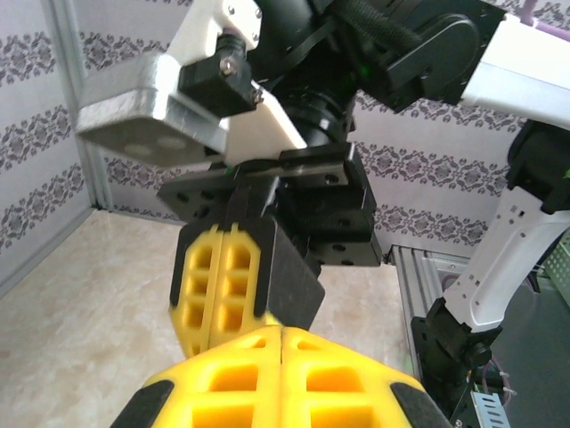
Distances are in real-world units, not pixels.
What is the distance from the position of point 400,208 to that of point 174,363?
1.781 feet

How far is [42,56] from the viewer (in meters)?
0.643

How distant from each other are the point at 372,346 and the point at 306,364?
57.4 centimetres

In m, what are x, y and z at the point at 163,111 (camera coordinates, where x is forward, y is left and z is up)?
(0.108, 0.036, 0.032)

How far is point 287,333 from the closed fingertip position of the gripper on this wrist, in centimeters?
1.0

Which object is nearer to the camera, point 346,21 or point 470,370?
point 346,21

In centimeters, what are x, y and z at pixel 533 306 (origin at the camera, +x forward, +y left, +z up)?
(69.8, -51.2, -18.0)

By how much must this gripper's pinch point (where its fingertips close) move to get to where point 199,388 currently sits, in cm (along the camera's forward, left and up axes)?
(-2.9, 1.5, 0.2)

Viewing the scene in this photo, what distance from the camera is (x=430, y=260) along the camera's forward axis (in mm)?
790

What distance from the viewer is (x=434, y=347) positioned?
53.1cm

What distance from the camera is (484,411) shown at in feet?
1.692

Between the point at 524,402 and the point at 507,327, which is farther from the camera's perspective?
the point at 507,327

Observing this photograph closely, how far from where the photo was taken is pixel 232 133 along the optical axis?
15.5 centimetres

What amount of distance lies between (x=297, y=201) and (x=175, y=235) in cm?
65.9

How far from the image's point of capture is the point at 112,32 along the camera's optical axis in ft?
2.163

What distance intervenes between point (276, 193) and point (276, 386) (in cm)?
9.5

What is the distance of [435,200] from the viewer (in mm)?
741

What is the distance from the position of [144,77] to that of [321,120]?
103 millimetres

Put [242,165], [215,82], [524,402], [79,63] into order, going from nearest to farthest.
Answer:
1. [215,82]
2. [242,165]
3. [524,402]
4. [79,63]

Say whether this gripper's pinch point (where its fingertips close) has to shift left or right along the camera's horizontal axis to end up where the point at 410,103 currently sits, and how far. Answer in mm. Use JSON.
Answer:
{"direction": "right", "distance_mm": 76}

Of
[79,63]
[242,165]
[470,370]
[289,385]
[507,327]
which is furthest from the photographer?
[79,63]

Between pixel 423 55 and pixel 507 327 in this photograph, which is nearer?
pixel 423 55

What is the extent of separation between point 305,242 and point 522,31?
189 millimetres

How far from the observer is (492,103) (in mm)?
239

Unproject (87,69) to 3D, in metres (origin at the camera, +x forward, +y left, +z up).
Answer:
(0.707, 0.390, 0.299)

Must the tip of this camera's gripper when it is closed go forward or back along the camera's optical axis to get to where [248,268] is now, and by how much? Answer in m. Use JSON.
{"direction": "forward", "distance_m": 0.052}

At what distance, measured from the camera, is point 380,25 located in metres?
0.180
